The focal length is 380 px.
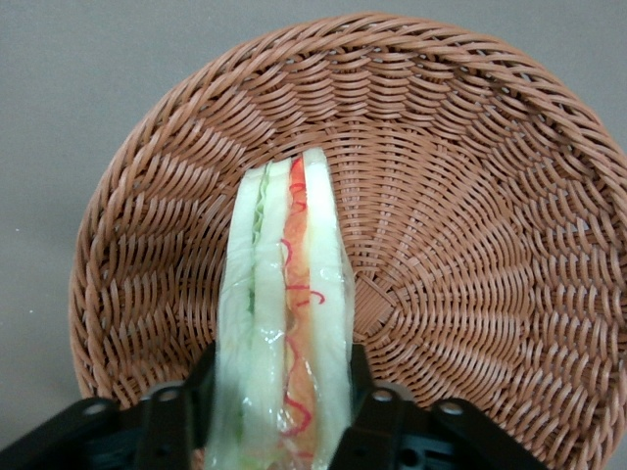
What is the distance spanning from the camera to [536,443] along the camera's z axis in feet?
0.71

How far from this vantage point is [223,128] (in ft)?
0.63

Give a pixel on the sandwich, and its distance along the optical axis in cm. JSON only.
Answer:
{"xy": [285, 324], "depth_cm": 13.6}

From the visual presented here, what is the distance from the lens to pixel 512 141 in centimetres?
20.3

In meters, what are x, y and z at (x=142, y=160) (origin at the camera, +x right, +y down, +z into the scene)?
(-0.080, -0.037, 0.174)

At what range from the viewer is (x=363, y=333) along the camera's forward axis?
229 mm

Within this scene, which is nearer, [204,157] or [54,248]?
[204,157]

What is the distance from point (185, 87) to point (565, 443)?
26.9 centimetres

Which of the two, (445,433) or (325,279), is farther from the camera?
(325,279)

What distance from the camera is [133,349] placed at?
0.672 ft

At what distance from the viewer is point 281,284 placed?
0.15m

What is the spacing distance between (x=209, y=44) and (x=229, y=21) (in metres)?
0.02

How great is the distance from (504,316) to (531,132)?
10.9 cm

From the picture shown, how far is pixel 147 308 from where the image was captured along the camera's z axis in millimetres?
210

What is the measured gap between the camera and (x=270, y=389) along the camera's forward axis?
12.5 cm

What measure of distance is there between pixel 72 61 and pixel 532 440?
346mm

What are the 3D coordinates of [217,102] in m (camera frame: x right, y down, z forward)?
(-0.046, -0.065, 0.178)

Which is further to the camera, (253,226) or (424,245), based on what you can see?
(424,245)
